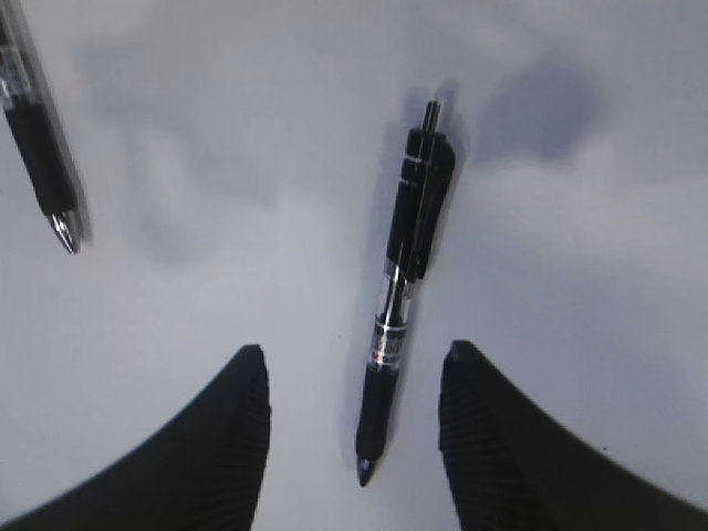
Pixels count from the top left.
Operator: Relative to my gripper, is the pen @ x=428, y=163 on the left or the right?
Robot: right
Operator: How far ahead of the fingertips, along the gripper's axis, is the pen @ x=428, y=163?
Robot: roughly 6.1cm
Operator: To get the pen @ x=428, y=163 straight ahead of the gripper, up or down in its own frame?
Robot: up
